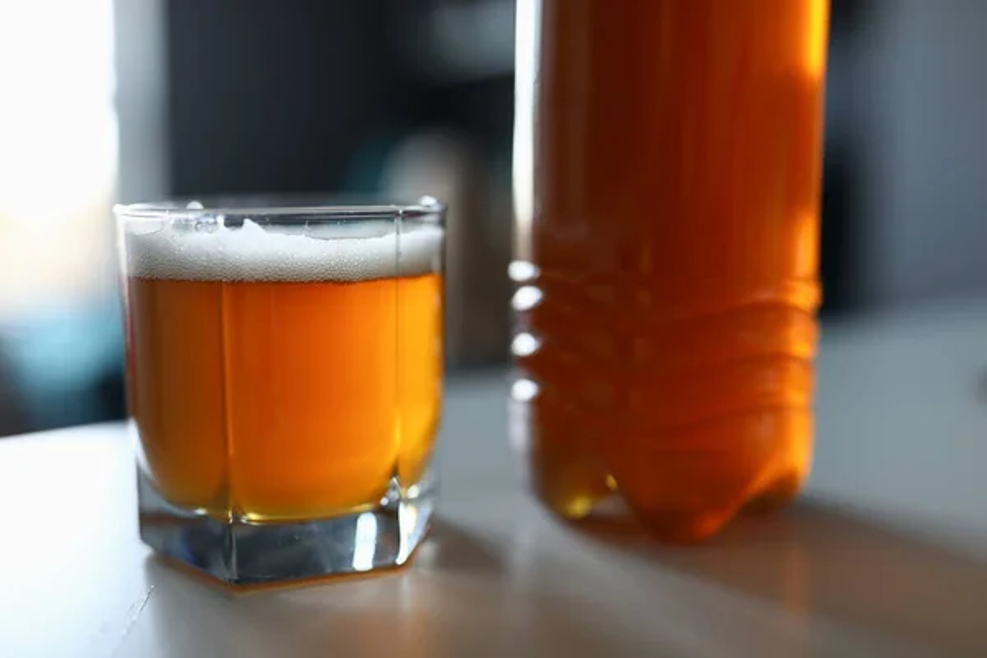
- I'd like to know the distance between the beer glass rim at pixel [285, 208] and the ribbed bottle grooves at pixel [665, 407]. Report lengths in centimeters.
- 11.6cm
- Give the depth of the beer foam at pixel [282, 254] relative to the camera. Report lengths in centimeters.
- 39.7cm
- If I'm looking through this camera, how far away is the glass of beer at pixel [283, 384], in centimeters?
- 40.1cm
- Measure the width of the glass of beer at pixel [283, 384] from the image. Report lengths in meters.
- 0.079m
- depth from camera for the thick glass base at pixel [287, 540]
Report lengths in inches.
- 15.9in
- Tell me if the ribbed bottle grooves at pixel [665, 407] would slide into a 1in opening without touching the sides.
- No
